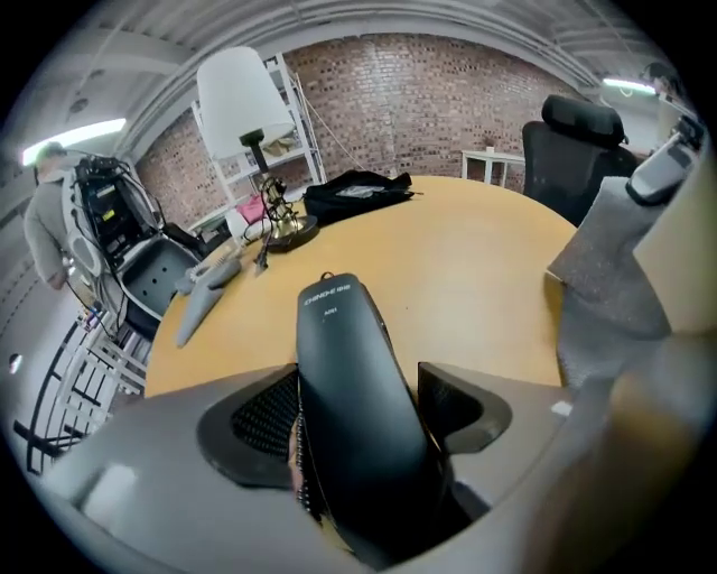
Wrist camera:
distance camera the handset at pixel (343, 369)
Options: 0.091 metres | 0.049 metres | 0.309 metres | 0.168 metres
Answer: 0.091 metres
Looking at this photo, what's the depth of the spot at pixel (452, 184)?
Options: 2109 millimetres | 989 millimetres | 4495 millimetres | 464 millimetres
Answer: 464 millimetres
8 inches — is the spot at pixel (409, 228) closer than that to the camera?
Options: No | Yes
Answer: No
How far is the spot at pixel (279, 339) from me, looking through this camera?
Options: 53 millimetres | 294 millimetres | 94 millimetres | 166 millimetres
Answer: 166 millimetres
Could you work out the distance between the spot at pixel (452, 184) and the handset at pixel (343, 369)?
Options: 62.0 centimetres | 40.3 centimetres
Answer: 62.0 centimetres
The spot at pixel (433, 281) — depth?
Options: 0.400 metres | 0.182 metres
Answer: 0.182 metres
